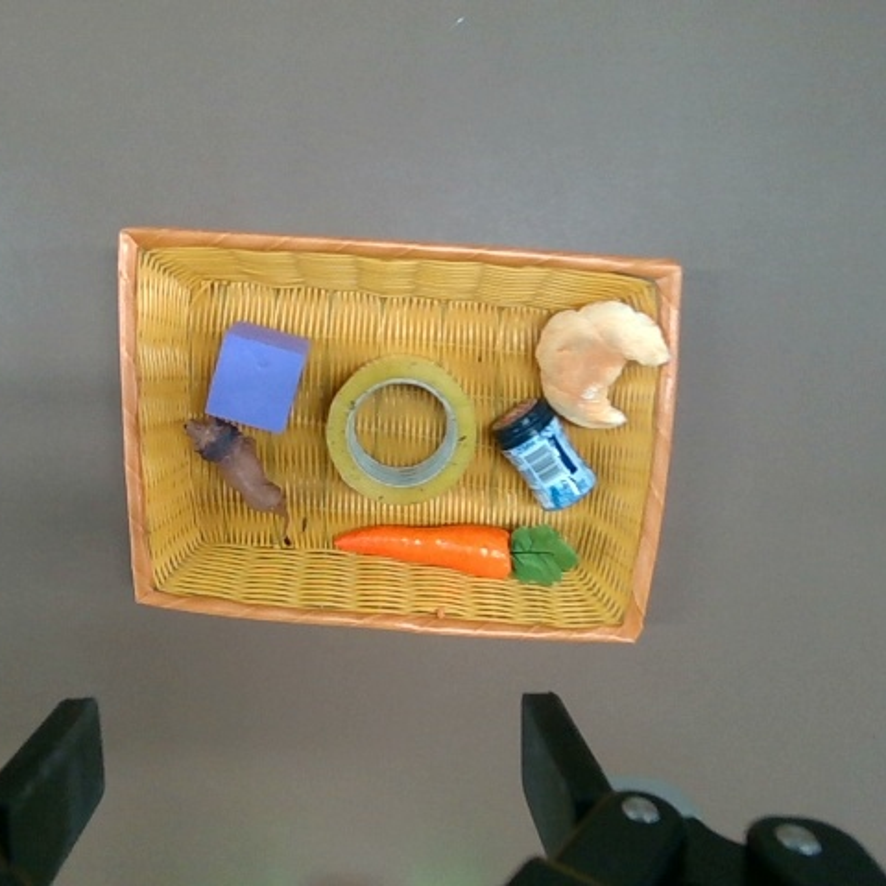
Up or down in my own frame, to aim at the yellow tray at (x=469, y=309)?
Up.
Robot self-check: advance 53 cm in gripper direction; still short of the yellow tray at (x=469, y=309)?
No.
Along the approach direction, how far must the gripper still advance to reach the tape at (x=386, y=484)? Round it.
Approximately 39 cm.
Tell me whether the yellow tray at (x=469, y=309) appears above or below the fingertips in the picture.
Above.
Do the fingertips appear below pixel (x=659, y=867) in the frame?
No.
